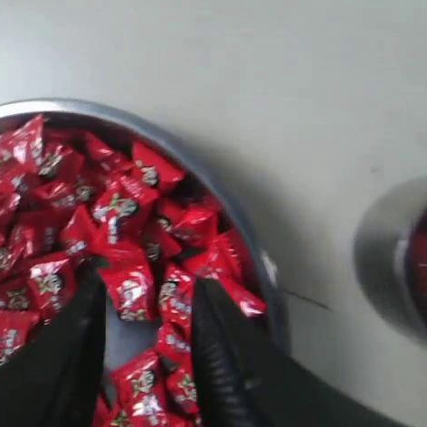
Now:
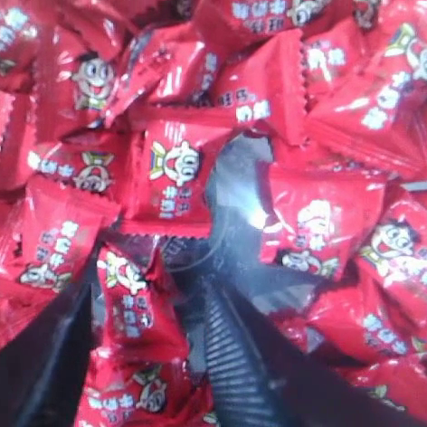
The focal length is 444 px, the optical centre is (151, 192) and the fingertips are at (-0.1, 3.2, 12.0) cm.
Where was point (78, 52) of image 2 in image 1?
out of view
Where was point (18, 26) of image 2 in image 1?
out of view
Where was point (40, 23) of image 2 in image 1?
out of view
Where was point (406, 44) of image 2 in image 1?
[114, 203]
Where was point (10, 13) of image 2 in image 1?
out of view
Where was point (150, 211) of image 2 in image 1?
[50, 311]
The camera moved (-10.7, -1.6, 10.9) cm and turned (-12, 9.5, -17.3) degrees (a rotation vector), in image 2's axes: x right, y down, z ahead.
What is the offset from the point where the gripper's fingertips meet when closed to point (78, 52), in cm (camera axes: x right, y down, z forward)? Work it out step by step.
Same point in image 1: out of view, so can't triangulate
Depth by eye: about 11.4 cm
Right of the camera = (x - centre x) * depth / focal length = (78 - 151) * 11.4 / 444 = -1.9 cm
Down from the camera = (y - centre y) * depth / focal length = (52 - 192) * 11.4 / 444 = -3.6 cm
Offset = (right, down, depth) - fingertips = (-1.9, -3.6, 11.4) - (-0.1, 3.2, 12.0) = (-1.8, -6.8, -0.6) cm
Between the fingers? no
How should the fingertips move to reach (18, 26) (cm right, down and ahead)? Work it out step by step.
Same point in image 1: out of view, so can't triangulate
Depth by eye: about 11.2 cm
Right of the camera = (x - centre x) * depth / focal length = (18 - 151) * 11.2 / 444 = -3.4 cm
Down from the camera = (y - centre y) * depth / focal length = (26 - 192) * 11.2 / 444 = -4.2 cm
Offset = (right, down, depth) - fingertips = (-3.4, -4.2, 11.2) - (-0.1, 3.2, 12.0) = (-3.3, -7.4, -0.8) cm
Between the fingers? no
